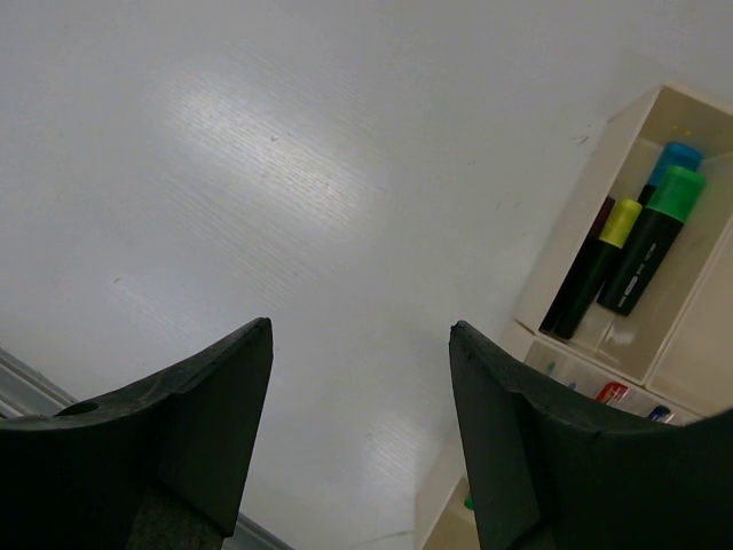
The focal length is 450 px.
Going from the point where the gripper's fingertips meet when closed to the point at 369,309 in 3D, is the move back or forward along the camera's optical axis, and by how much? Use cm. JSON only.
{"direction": "forward", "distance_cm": 20.4}

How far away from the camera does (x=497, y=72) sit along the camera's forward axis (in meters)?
0.335

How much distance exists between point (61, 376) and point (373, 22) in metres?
0.388

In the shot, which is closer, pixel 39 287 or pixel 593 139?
pixel 593 139

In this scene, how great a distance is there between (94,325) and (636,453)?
0.421 m

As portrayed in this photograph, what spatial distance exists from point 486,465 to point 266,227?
0.953 ft

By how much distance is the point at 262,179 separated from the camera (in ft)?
1.161

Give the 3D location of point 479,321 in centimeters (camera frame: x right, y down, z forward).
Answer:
(7.9, 3.8, 34.7)

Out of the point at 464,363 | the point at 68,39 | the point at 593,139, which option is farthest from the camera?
the point at 68,39

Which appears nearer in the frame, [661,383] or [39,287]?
[661,383]

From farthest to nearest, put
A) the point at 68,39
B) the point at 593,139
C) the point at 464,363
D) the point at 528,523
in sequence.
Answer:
the point at 68,39
the point at 593,139
the point at 464,363
the point at 528,523

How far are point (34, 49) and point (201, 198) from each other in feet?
0.605

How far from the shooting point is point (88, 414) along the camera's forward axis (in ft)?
0.238

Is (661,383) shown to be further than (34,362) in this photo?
No

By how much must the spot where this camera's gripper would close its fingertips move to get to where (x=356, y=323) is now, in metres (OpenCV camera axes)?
(-0.010, 0.022, 0.205)

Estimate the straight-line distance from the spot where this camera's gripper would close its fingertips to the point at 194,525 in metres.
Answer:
0.075

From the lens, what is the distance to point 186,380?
9.2 cm

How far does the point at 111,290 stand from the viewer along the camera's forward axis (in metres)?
0.370

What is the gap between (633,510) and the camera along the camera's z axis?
4.9cm

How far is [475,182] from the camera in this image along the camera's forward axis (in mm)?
341

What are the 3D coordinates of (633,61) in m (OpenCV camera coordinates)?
(0.189, -0.154, 0.326)

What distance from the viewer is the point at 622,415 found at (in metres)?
0.074

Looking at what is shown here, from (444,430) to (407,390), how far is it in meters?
0.044

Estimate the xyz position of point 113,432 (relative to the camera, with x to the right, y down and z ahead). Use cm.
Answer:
(-3.6, 2.2, 6.2)

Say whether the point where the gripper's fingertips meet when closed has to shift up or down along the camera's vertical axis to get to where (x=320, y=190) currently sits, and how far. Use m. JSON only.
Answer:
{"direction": "up", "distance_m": 0.082}

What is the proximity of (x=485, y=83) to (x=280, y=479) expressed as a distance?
353 mm

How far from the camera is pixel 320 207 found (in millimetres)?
352
